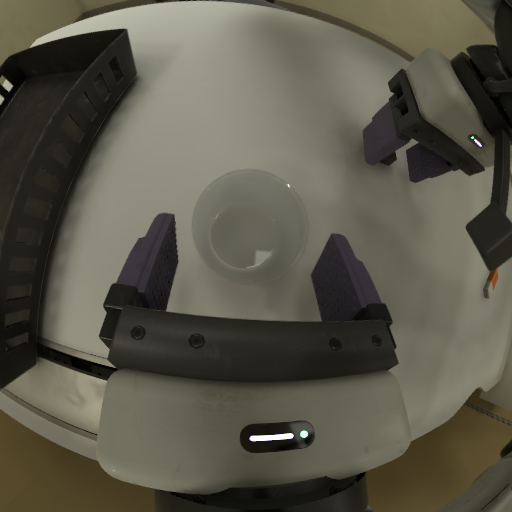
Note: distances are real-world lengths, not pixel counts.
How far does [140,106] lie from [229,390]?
0.791ft

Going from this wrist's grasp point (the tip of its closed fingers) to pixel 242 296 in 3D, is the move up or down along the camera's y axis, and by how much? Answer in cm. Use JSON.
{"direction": "down", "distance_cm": 3.7}

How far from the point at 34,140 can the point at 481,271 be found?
653 mm

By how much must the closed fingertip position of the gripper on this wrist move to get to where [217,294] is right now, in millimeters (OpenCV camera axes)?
(-27, 35, 40)

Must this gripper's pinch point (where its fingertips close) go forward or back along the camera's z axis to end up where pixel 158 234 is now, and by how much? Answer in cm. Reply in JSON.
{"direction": "back", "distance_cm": 3.4}

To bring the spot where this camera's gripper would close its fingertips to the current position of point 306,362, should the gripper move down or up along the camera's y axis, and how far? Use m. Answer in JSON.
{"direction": "down", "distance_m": 0.036}

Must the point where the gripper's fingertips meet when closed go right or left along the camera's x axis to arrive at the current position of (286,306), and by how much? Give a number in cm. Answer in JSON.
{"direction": "right", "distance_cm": 2.8}

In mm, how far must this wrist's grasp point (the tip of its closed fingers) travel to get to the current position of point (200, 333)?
77

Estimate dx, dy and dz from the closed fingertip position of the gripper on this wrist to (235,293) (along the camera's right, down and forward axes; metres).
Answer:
(-0.013, 0.034, 0.042)

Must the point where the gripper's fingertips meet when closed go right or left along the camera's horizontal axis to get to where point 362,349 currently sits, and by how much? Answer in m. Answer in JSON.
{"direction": "right", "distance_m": 0.039}

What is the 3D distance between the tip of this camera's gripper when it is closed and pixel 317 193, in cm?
9.5

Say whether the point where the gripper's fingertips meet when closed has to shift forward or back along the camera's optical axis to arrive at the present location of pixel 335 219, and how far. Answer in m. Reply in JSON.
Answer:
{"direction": "forward", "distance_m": 0.058}

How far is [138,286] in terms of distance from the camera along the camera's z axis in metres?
0.076

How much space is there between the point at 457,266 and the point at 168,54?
1.505ft

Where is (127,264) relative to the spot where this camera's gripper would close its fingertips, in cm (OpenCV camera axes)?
(-5.0, 0.8, -5.0)

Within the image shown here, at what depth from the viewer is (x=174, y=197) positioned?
0.169m

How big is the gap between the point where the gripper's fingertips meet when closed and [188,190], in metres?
0.081

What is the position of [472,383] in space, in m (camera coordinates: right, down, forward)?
(0.417, 0.245, 0.232)

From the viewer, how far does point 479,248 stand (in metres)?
0.068

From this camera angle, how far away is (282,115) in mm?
187
